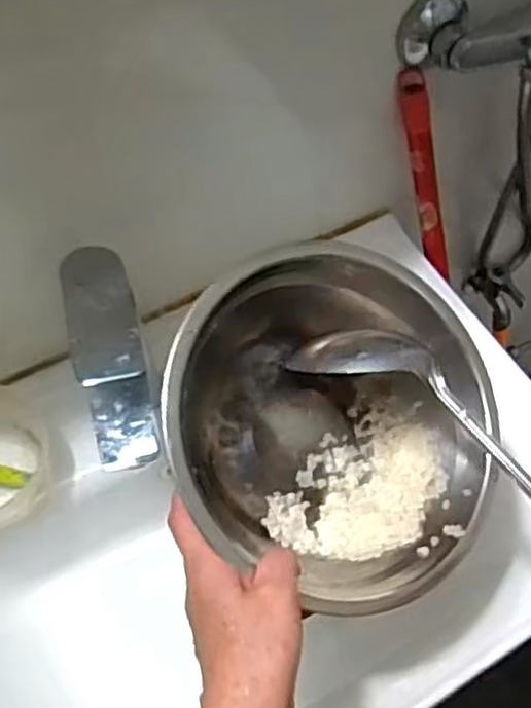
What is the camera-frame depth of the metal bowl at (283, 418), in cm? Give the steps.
Opposite edges: (333, 240), (333, 616)
Physical size across the view ≈ 23.1 cm
Apparent size = 616 - 240 = 376 px
Focal length ≈ 760 px
Depth = focal length * physical size / apparent size = 760 * 23.1 / 376 = 46.7 cm
